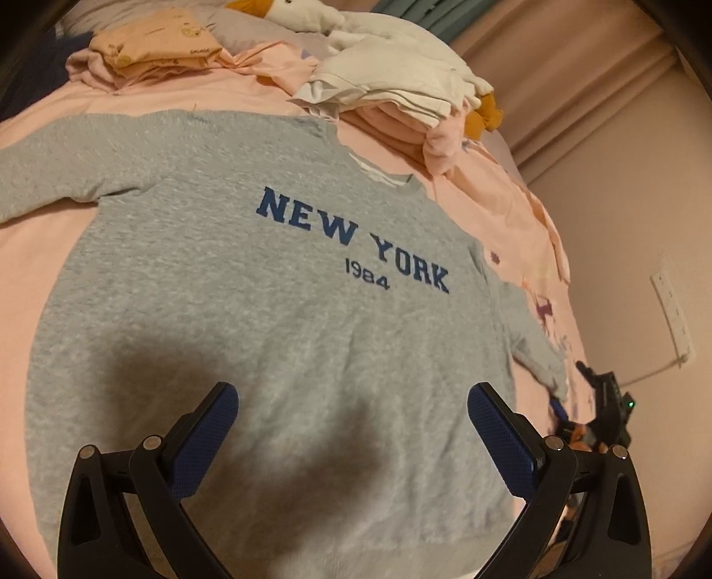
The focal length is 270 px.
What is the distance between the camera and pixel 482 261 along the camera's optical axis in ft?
1.186

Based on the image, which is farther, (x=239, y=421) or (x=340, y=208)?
(x=340, y=208)

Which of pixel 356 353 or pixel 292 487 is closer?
pixel 292 487

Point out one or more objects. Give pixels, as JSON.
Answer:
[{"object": "white outlet plate", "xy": [671, 307]}, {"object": "white plush goose", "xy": [356, 26]}, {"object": "bed", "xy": [133, 103]}]

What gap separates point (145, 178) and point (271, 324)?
157 mm

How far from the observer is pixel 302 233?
21.8cm

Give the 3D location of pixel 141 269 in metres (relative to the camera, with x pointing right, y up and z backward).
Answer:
(-0.132, 0.023, -0.131)

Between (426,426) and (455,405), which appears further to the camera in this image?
(455,405)

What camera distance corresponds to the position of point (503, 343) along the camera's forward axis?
0.306m

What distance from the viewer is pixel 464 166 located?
47.0 cm

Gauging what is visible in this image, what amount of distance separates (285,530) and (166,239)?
0.190 m

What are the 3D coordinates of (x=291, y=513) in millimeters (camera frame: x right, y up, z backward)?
(-34, -110, -113)

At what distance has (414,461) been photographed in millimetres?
170

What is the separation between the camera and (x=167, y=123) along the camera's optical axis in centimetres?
17.9

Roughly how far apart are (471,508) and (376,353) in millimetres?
169

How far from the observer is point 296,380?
0.516 ft

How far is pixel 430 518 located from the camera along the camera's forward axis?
15.2cm

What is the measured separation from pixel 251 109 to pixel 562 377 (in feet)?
2.183
